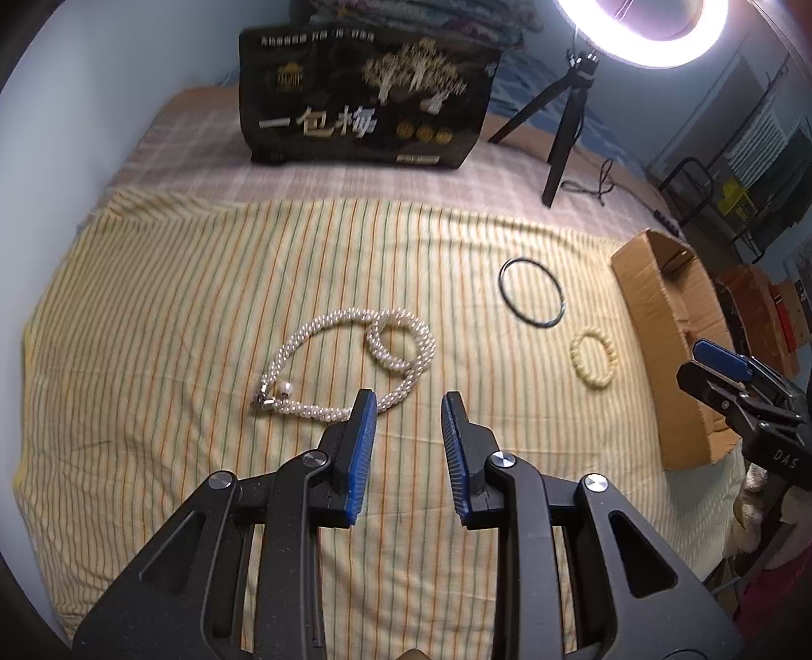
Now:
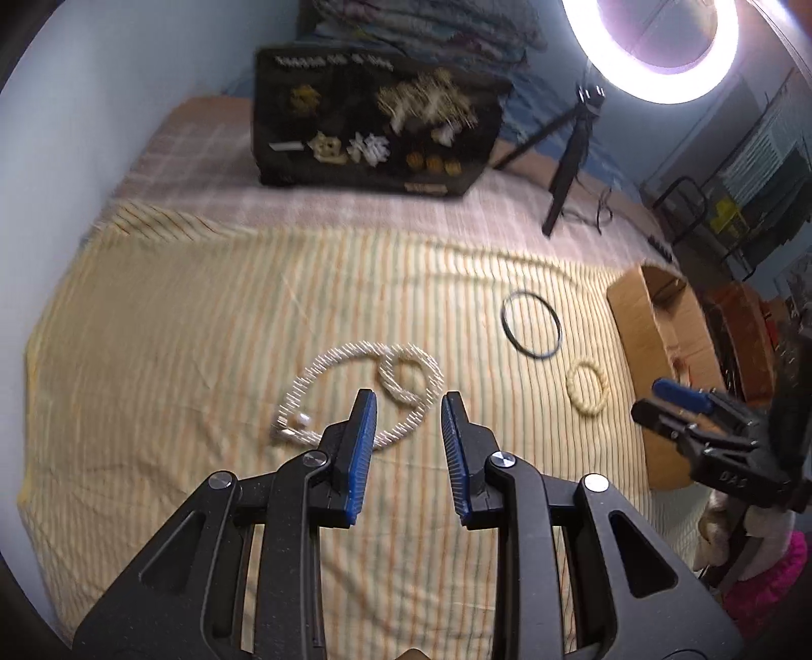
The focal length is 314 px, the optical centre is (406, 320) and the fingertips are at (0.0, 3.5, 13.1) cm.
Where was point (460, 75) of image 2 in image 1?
[445, 45]
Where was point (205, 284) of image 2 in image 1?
[193, 258]
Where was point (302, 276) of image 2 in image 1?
[290, 246]
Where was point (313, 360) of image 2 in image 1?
[298, 328]
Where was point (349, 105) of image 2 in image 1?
[333, 79]
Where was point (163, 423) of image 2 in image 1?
[148, 396]
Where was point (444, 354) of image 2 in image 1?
[437, 320]
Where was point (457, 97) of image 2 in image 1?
[443, 65]
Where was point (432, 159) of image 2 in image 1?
[422, 129]
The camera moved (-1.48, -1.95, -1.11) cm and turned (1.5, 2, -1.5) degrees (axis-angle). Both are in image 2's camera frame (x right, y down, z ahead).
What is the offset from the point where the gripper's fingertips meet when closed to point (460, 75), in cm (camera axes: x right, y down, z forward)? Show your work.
Match in image 1: (445, 45)
Lens distortion: noticeable, but triangulation still works here
Without the rotation = (445, 45) rotated by (-1.5, -2, 1.5) degrees = (440, 61)
Parallax in x = 440 - 460 = -20 px
Pixels from centre = 440 - 406 = 34 px
Depth = (focal length × move right - pixels from centre × move ahead) / parallax = (314 × (-1.48) - 34 × (-1.11)) / (-20) = (-464.72 - (-37.74)) / (-20) = -426.98 / (-20) = 21.3 cm
Right of the camera ≈ 4.7 cm
Down from the camera ≈ -21.7 cm
From the fingertips = (right, down, depth) - fingertips = (4.7, -21.7, 21.3) - (0.0, 3.5, 13.1) = (4.7, -25.2, 8.2) cm
Would the fingertips close on that exact spot? no
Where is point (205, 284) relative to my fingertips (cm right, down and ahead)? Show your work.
Match in image 1: (193, 258)
Lens distortion: too large to triangulate
Depth ≈ 20.9 cm
Right of the camera ≈ -15.9 cm
Down from the camera ≈ -2.8 cm
From the fingertips = (right, down, depth) - fingertips = (-15.9, -2.8, 20.9) - (0.0, 3.5, 13.1) = (-15.9, -6.3, 7.8) cm
Would the fingertips close on that exact spot? no
